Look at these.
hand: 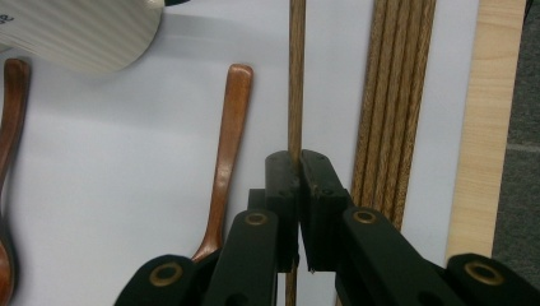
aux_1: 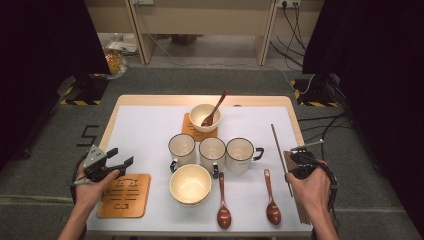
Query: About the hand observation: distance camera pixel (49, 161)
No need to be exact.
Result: 19 centimeters
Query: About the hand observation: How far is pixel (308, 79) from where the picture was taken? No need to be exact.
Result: 17 centimeters
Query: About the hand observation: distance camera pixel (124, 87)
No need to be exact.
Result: 18 centimeters
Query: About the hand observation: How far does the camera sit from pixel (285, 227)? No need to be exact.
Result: 8 centimeters
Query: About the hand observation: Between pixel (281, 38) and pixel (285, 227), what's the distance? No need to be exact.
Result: 13 centimeters
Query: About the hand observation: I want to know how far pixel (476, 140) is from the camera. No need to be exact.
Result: 18 centimeters
